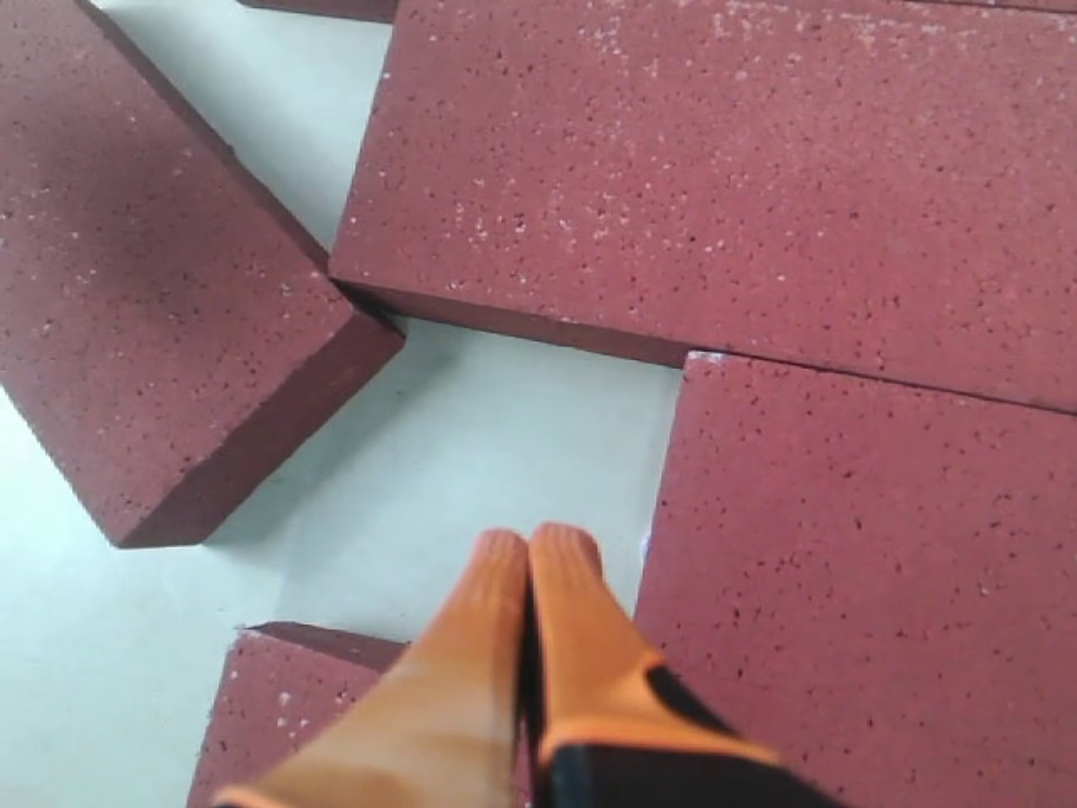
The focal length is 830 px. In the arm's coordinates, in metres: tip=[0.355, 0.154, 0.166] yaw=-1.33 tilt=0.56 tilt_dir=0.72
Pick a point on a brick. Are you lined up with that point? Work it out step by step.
Brick: at (862, 571)
Going straight down, the gripper lands at: (648, 533)
Error right in the image: about 0.060 m
Error up in the image: about -0.008 m
Image right, in the arm's axes = (cos(yaw), sin(yaw)) = (cos(-1.33), sin(-1.33)) = (0.238, -0.971)
Image up, in the arm's axes = (-sin(yaw), cos(yaw)) = (0.971, 0.238)
Move = error right * image right + error up * image up = 0.060 * (0.238, -0.971) + (-0.008) * (0.971, 0.238) = (0.007, -0.060) m
Goal = tip + move = (0.355, 0.154) + (0.007, -0.060) = (0.362, 0.094) m
Length of the move = sqrt(0.007^2 + (-0.060)^2) = 0.060 m
Lined up (within 0.02 m)? 0.060 >= 0.02, so no
